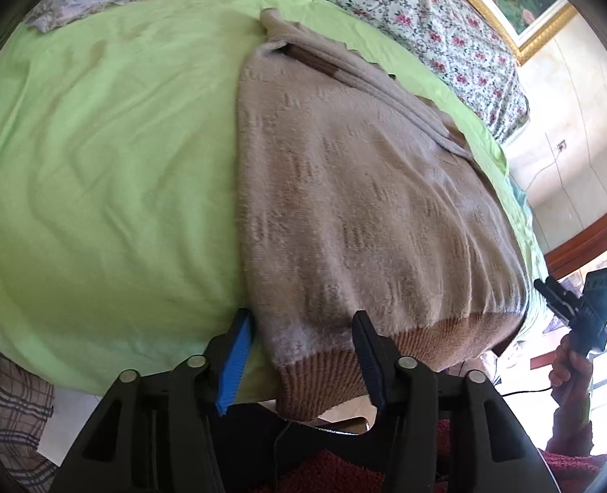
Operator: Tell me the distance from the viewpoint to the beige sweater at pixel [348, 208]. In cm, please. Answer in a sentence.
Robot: The beige sweater at pixel [348, 208] sits about 16.4 cm away.
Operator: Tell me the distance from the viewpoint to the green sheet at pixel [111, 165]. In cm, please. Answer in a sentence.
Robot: The green sheet at pixel [111, 165] sits about 10.2 cm away.
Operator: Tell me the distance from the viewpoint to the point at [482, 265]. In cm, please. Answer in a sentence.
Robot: The point at [482, 265] sits about 22.8 cm away.
